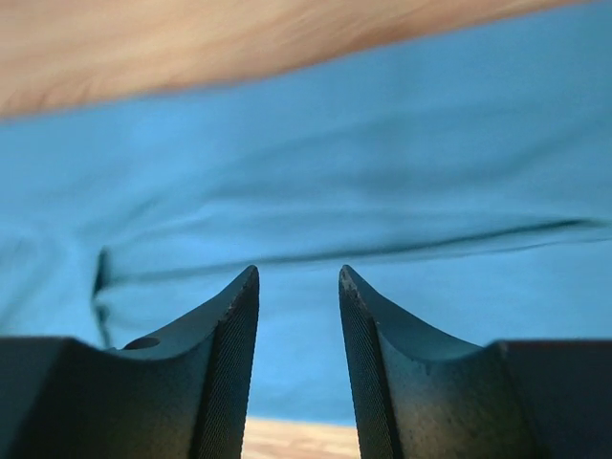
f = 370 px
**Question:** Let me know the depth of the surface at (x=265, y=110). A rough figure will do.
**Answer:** 22 cm

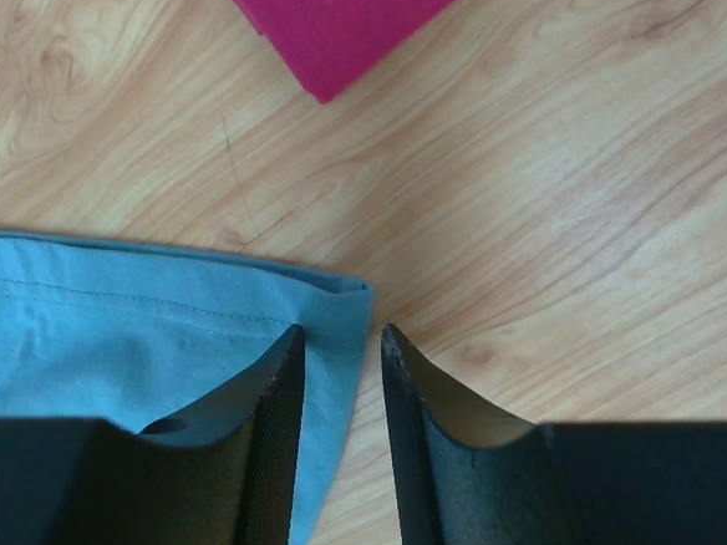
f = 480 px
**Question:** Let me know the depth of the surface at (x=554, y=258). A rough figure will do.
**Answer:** 14 cm

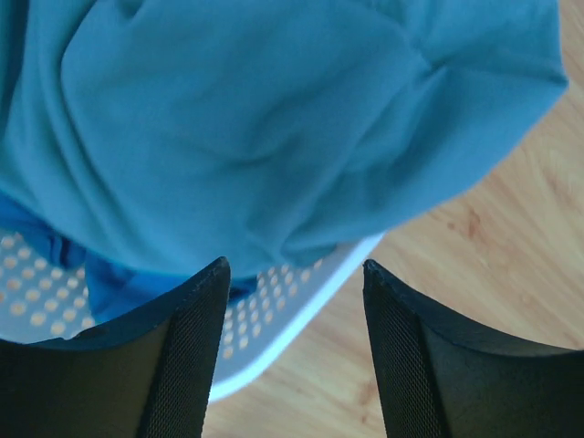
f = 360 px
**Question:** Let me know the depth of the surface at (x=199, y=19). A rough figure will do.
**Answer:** 15 cm

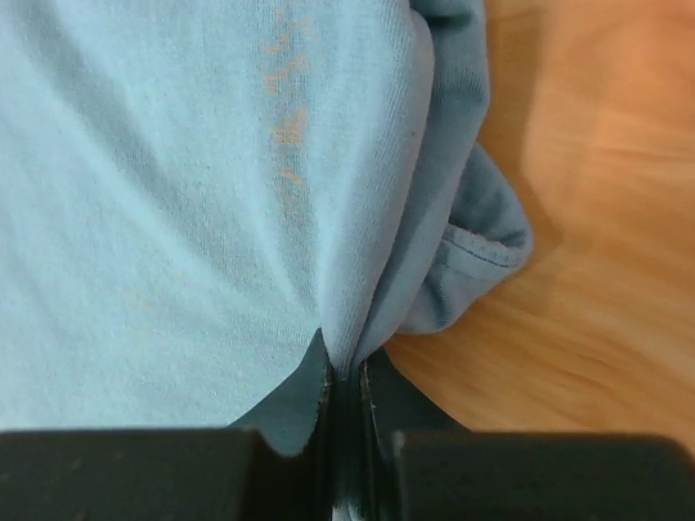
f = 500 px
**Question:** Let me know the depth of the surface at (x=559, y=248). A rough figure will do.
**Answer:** 13 cm

